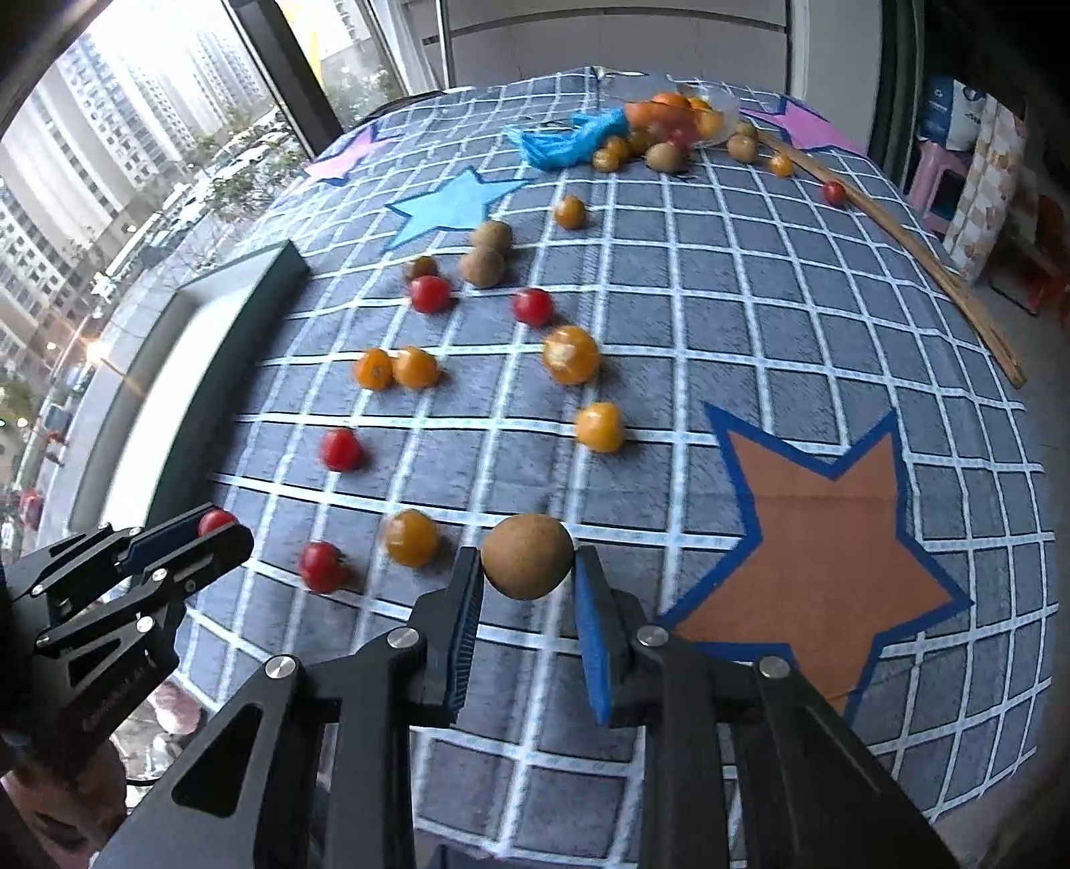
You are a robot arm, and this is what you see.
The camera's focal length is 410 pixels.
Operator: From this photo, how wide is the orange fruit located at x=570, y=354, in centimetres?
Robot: approx. 2.4 centimetres
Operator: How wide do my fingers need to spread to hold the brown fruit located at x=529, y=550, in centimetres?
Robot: approx. 2.6 centimetres
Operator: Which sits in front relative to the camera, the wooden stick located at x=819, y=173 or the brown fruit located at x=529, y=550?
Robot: the brown fruit
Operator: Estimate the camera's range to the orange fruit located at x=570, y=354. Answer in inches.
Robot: approx. 6.4 inches
